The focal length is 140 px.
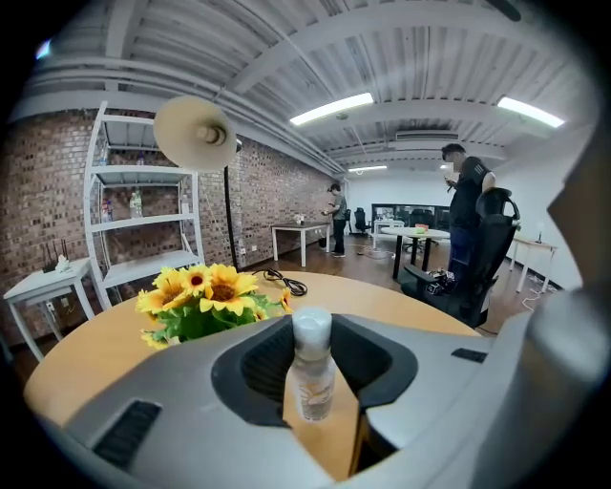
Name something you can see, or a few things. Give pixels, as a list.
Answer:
- small clear bottle [311, 368]

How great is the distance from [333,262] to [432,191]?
169.25 inches

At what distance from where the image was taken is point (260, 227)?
2.641 meters

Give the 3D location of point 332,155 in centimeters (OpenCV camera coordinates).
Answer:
(75.3, -263.9, 405.9)

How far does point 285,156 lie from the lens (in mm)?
3049

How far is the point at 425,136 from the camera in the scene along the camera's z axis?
218.5cm

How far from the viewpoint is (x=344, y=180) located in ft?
17.159

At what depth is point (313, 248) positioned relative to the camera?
152.95 inches

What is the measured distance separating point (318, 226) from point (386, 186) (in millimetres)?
3440

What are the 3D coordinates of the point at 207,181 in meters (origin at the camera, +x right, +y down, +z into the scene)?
(-1.442, -0.837, 1.739)

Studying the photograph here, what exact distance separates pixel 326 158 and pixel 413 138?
2.260 metres

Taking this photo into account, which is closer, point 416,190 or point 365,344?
point 365,344

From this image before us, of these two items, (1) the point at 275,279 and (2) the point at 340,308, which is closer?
(2) the point at 340,308

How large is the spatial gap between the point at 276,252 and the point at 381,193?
420.0 centimetres

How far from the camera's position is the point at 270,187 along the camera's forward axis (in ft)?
9.134

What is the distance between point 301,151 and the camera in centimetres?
347.2

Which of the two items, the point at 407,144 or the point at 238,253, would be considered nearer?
the point at 238,253

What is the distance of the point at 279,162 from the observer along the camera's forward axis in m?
2.905
